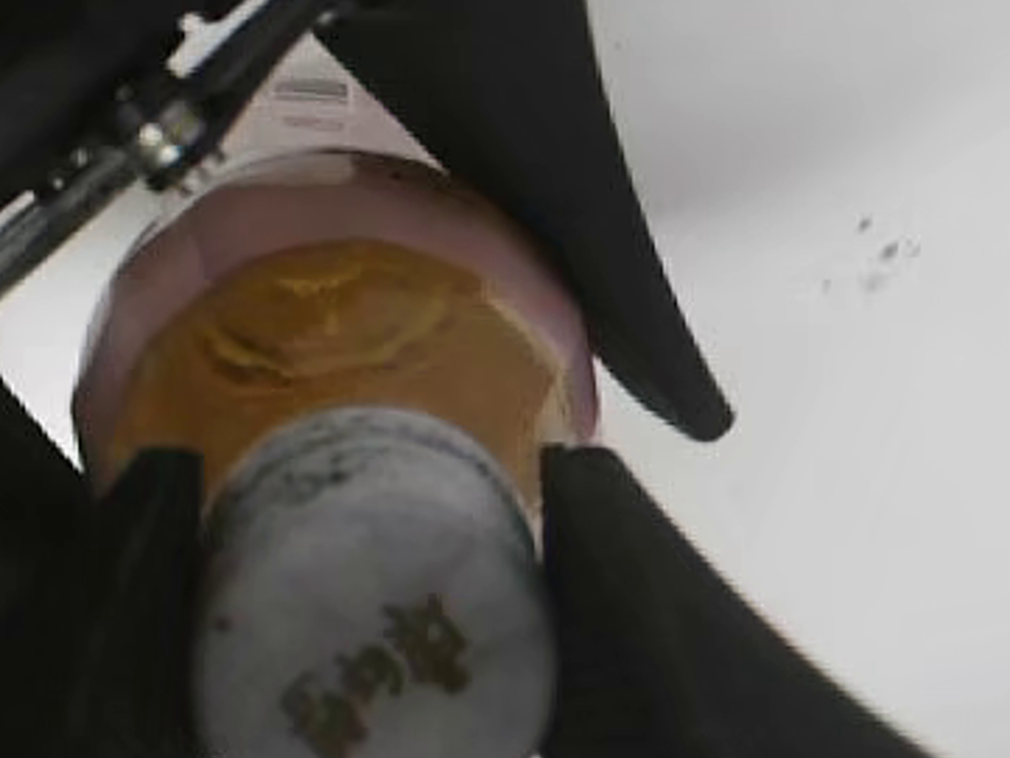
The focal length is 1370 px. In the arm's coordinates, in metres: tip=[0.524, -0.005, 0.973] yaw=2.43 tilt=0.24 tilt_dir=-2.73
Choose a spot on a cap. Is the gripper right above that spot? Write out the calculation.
Cap: at (376, 627)
Going straight down, the gripper lands at: (376, 560)
Error right in the image ≈ -0.003 m
Error up in the image ≈ 0.004 m
Image right, in the arm's axes = (cos(yaw), sin(yaw)) = (cos(2.43), sin(2.43)) = (-0.757, 0.653)
Image up, in the arm's axes = (-sin(yaw), cos(yaw)) = (-0.653, -0.757)
Move = error right × image right + error up × image up = -0.003 × (-0.757, 0.653) + 0.004 × (-0.653, -0.757) = (0.000, -0.005) m
New position = tip + move = (0.524, -0.005) + (0.000, -0.005) = (0.524, -0.010) m
Distance to move = √(0.000² + (-0.005)²) = 0.005 m
Lined up (within 0.02 m)? 0.005 < 0.02, so yes
